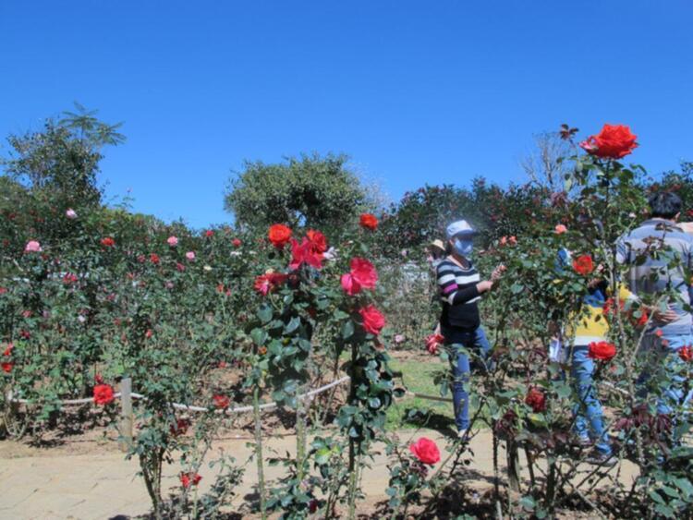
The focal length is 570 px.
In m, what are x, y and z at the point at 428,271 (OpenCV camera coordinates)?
(1.19, 0.16, 8.30)

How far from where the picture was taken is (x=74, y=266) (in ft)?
16.4

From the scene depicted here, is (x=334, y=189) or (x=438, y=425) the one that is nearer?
(x=438, y=425)

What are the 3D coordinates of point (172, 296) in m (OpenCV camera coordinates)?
(-1.59, 0.33, 5.20)

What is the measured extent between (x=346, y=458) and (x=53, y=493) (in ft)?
5.48

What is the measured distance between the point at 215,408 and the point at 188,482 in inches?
14.0

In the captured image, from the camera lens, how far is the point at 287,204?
24.2 metres

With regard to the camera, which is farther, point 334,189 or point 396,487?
point 334,189

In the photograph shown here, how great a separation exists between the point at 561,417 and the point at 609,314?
545 millimetres

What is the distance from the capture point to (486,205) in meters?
14.0

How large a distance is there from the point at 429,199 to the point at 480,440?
299 inches

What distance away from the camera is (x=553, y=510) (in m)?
1.93

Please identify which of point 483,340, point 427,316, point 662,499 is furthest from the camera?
point 427,316

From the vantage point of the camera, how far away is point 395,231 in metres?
10.5

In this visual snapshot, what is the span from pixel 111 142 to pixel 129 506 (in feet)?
60.1

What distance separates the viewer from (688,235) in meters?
2.86

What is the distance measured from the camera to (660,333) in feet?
9.17

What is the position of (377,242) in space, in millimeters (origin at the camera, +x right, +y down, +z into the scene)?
(533, -302, 9789)

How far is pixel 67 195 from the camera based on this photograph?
8.88 m

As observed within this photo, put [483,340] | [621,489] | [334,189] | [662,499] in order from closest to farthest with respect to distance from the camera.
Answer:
[662,499]
[621,489]
[483,340]
[334,189]

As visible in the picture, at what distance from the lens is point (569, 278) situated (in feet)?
6.77

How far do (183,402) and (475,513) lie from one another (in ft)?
4.78

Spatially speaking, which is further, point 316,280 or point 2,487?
point 2,487
